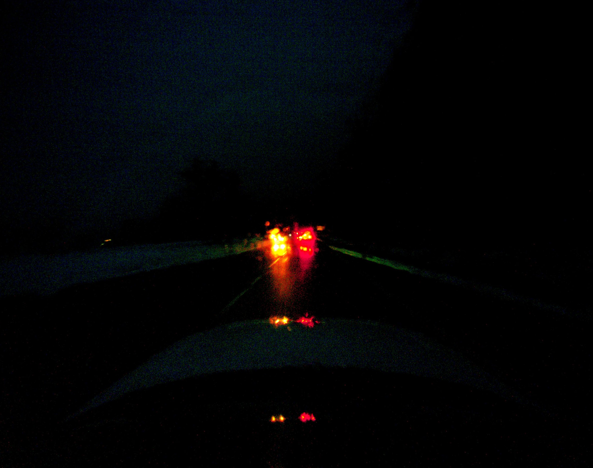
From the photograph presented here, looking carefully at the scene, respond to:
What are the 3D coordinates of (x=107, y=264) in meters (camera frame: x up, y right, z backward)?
(-1.73, -10.64, -12.22)

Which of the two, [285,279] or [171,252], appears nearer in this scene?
[285,279]

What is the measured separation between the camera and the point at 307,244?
109 feet

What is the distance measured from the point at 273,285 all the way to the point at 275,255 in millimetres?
10252

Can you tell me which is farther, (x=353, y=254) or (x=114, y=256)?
(x=114, y=256)

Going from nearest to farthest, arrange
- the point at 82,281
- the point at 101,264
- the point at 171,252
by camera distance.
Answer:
the point at 82,281 → the point at 101,264 → the point at 171,252

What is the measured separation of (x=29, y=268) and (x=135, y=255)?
570 centimetres

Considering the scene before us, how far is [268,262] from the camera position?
12.3 metres

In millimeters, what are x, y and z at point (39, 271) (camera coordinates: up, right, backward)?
(-1902, -12997, -11058)

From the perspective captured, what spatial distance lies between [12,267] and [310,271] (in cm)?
1703

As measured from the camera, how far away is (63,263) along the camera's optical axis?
575 inches

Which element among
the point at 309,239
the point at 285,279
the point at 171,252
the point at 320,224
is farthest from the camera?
the point at 320,224

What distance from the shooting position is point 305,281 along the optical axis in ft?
23.4

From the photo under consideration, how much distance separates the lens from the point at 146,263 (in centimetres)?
1368

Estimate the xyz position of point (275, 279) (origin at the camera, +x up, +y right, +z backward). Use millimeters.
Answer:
(-1576, -865, -7501)

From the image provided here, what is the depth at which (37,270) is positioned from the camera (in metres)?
11.4

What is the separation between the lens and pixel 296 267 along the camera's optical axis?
10.3 meters

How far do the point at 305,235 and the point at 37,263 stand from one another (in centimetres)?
2605

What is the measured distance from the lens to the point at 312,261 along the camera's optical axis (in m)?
12.4

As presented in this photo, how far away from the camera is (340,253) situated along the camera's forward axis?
16790mm

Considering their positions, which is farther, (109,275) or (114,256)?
(114,256)

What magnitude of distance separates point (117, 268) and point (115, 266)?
244mm

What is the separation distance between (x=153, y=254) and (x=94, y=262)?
3.49 m
